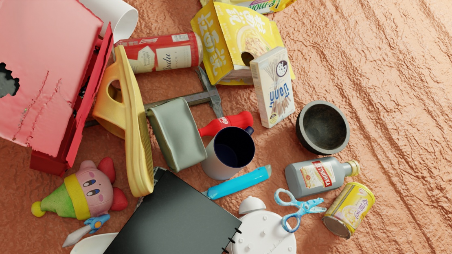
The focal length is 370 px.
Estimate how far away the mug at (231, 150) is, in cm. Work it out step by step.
Opposite edges: (205, 149), (255, 149)
Physical span ~ 9.5 cm
Span in the image = 255 - 205 = 50 px
Depth = focal length * physical span / span in the image = 370 * 9.5 / 50 = 70.3 cm
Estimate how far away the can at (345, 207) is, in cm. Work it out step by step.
Opposite edges: (365, 185), (332, 233)
Physical span ~ 11.8 cm
Span in the image = sqrt((365 - 332)**2 + (233 - 185)**2) = 58 px
Depth = focal length * physical span / span in the image = 370 * 11.8 / 58 = 75.3 cm
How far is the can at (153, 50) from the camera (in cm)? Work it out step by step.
Opposite edges: (114, 46), (199, 37)
Physical span ~ 16.5 cm
Span in the image = sqrt((199 - 114)**2 + (46 - 37)**2) = 85 px
Depth = focal length * physical span / span in the image = 370 * 16.5 / 85 = 71.8 cm
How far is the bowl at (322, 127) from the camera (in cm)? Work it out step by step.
Opposite edges: (322, 100), (322, 155)
Physical span ~ 11.8 cm
Span in the image = 155 - 100 = 55 px
Depth = focal length * physical span / span in the image = 370 * 11.8 / 55 = 79.4 cm
